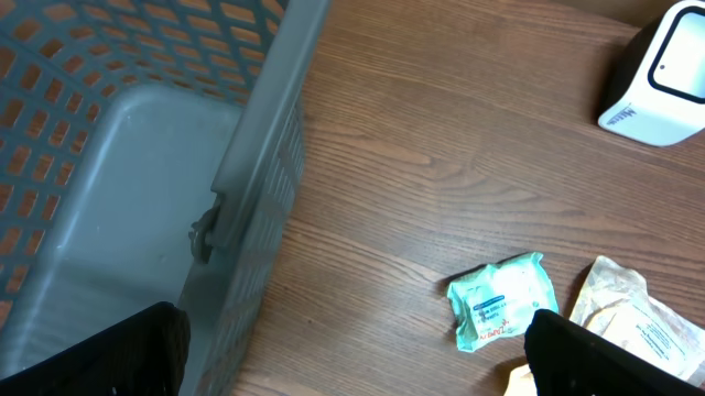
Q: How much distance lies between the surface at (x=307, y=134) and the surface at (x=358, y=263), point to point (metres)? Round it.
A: 0.16
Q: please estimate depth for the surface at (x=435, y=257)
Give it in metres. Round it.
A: 0.40
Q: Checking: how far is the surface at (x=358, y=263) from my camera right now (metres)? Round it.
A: 0.40
